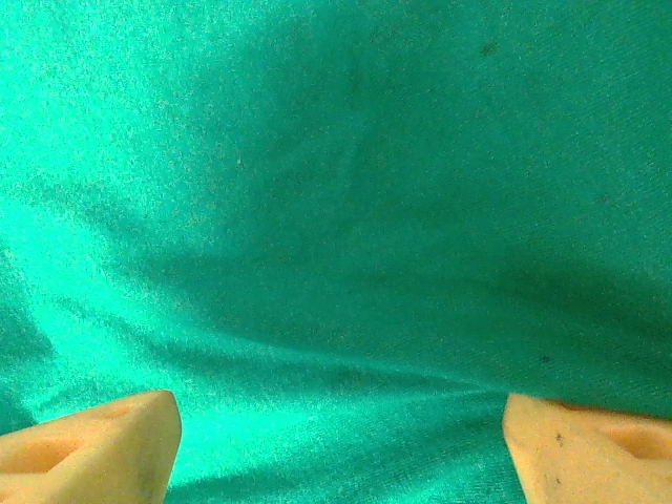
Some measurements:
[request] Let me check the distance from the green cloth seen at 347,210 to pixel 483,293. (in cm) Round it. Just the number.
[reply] 4
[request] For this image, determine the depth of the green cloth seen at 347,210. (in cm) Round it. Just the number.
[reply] 10
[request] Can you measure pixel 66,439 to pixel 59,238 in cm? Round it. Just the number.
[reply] 6
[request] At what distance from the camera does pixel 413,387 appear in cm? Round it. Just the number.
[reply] 10
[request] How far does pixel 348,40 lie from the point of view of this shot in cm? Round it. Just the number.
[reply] 9
